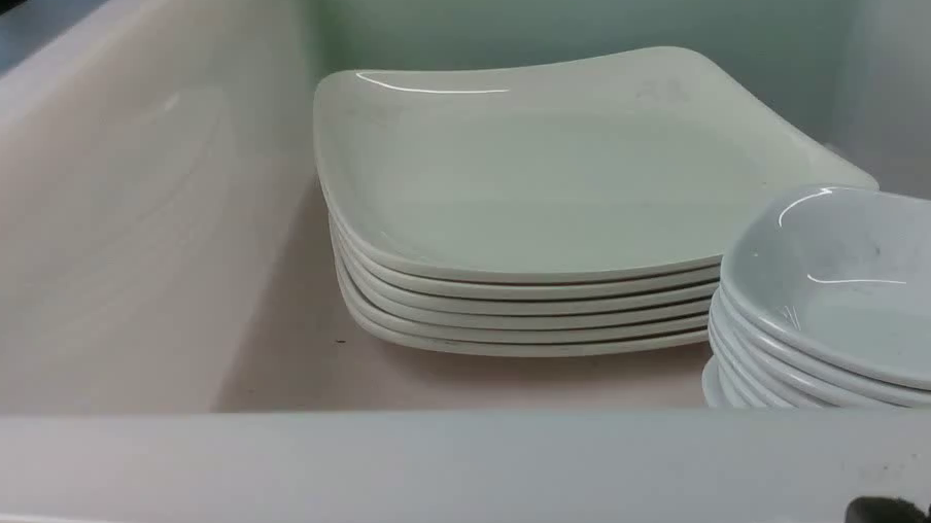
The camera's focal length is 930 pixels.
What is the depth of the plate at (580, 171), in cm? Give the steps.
True size ≈ 23.5 cm
Edge pixels: (324, 187), (826, 149)
Size in pixels = √((826 - 324)² + (187 - 149)²) = 503 px
Depth = focal length · true size / size in pixels = 930 · 23.5 / 503 = 43.4 cm
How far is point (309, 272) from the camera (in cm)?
47.4
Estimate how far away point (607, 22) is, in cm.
56.9
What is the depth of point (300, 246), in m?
0.485
